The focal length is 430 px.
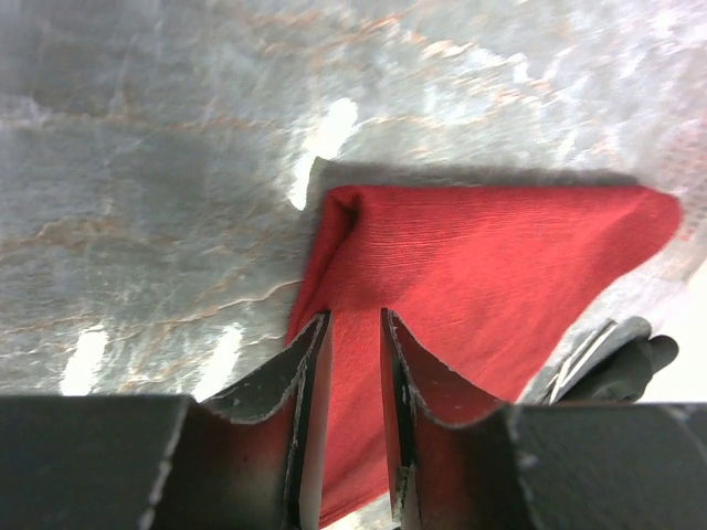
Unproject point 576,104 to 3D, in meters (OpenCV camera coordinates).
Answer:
(0.088, -0.066, 0.174)

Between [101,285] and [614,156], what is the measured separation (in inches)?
9.23

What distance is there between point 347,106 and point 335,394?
125 millimetres

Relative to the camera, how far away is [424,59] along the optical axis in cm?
12.0

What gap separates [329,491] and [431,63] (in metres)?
0.24

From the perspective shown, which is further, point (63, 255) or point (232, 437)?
point (63, 255)

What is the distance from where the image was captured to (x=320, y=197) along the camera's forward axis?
0.13m

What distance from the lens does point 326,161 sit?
12.3 centimetres

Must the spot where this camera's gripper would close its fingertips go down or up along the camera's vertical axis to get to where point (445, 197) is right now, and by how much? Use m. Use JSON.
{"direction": "up", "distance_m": 0.044}

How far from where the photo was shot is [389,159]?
5.33 inches

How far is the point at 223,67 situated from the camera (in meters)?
0.09

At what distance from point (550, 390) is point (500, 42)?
41.3cm

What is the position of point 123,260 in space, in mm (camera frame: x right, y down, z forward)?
(-58, -2, 106)

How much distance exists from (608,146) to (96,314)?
226 millimetres

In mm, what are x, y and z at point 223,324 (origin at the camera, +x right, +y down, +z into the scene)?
(-43, 18, 138)

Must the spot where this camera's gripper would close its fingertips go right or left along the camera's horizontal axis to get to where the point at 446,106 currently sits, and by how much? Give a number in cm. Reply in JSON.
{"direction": "right", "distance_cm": 2.9}

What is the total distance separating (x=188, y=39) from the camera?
0.09 metres

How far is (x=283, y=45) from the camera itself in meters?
0.10

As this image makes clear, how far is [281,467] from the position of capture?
69 millimetres

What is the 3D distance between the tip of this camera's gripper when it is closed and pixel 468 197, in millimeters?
64

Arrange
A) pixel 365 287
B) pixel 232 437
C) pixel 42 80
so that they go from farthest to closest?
pixel 365 287
pixel 42 80
pixel 232 437

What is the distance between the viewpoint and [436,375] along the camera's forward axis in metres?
0.09

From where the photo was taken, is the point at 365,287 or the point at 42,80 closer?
the point at 42,80

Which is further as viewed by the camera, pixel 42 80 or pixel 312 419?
pixel 312 419

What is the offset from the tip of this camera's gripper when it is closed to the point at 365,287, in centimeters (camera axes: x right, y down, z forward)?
(0.4, -1.1, 0.9)

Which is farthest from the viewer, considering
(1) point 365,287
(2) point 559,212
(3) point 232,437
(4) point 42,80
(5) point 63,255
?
(2) point 559,212

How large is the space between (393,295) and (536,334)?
0.577 feet
